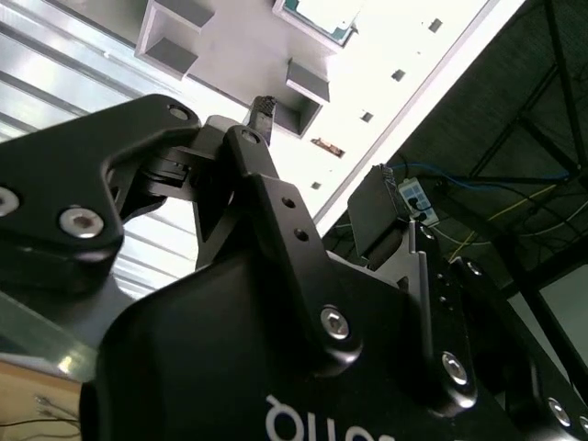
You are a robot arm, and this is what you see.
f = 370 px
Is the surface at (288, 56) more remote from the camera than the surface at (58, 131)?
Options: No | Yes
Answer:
Yes
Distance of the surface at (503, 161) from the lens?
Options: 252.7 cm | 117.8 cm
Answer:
117.8 cm
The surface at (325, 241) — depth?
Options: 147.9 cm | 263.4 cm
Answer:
147.9 cm
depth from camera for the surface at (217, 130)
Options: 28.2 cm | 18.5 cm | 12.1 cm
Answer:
12.1 cm
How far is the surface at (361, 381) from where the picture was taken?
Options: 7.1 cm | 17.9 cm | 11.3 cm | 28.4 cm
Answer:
7.1 cm
